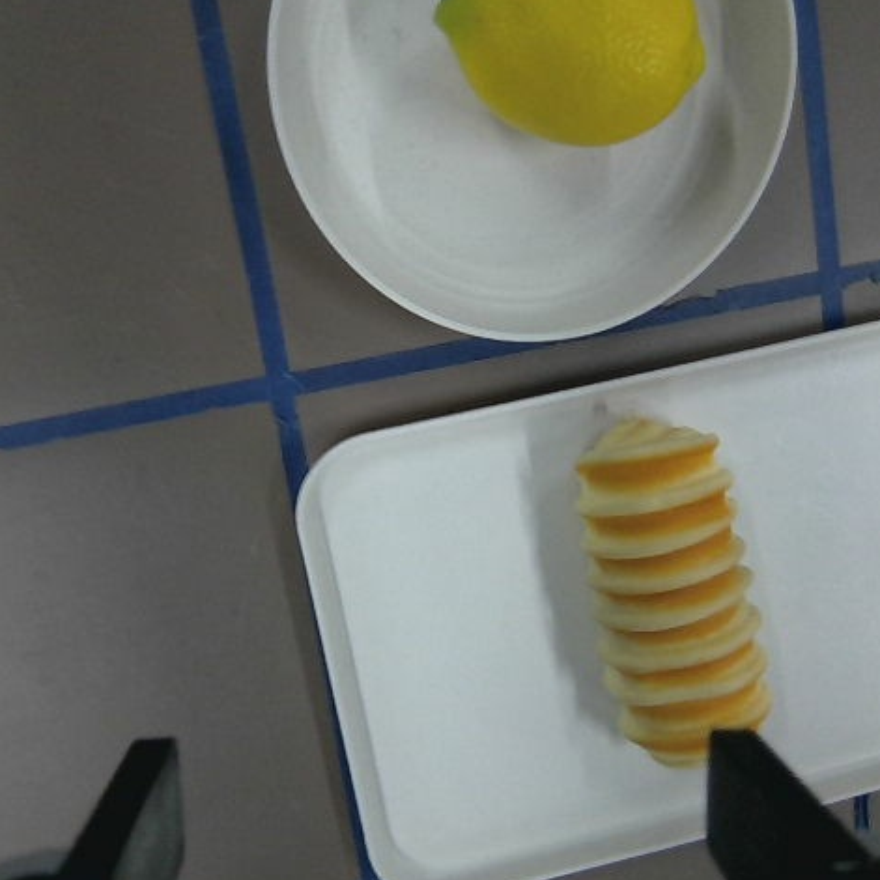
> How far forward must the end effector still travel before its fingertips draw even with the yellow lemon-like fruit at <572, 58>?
14.6cm
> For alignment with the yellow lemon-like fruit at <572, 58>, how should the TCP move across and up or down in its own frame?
5.3cm right, then 16.9cm up
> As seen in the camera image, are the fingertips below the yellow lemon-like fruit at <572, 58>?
yes
